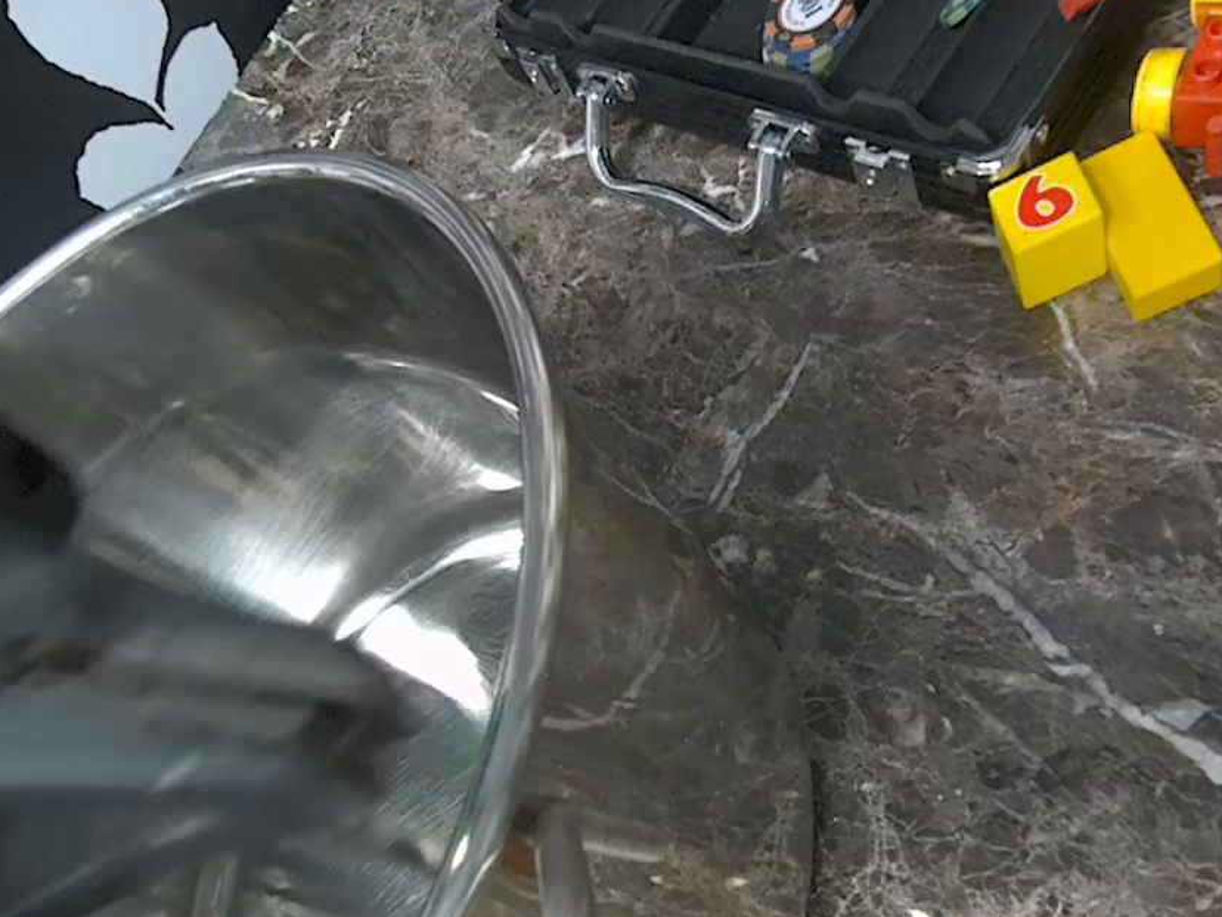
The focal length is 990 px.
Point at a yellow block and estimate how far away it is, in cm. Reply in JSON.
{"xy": [1159, 244], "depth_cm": 31.9}
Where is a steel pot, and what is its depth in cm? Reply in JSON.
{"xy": [273, 355], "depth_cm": 28.3}
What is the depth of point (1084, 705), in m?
0.289
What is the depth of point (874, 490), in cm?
34.1
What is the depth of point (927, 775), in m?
0.298
